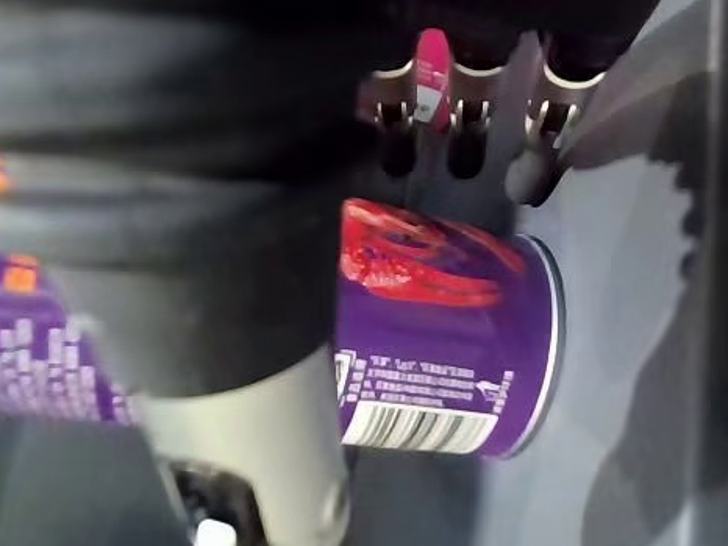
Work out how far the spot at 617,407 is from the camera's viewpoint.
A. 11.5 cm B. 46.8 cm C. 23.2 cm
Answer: A
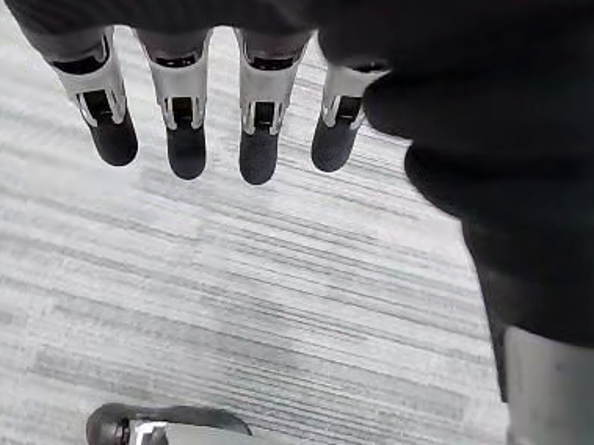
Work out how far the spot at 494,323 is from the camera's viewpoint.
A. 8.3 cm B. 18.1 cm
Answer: A
